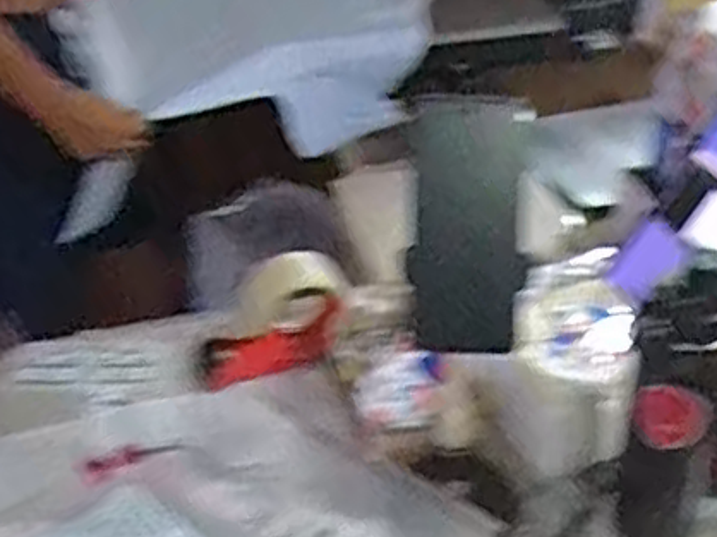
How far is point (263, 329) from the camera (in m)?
0.975
